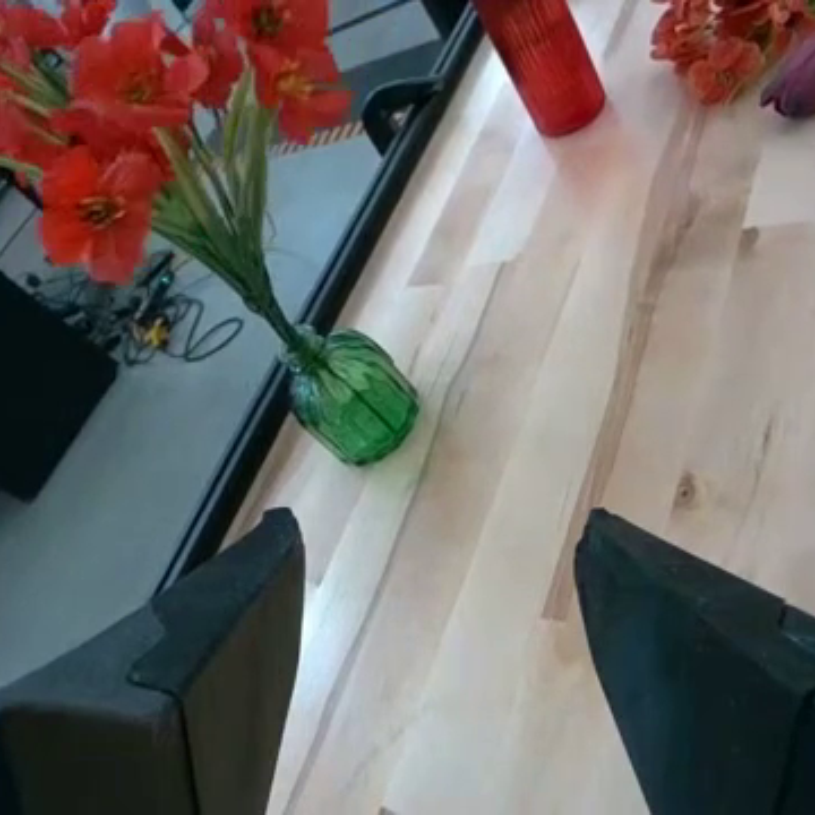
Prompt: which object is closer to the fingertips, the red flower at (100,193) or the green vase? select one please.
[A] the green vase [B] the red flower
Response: B

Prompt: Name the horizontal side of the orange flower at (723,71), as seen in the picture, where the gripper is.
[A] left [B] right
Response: A

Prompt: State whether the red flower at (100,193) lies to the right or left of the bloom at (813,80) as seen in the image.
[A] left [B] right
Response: A

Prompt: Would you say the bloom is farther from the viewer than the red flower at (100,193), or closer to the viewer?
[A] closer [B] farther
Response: B

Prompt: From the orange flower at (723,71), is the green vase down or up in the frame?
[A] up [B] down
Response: B

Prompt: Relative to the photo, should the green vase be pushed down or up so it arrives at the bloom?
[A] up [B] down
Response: A

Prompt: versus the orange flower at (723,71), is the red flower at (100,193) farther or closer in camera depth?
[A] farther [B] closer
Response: B

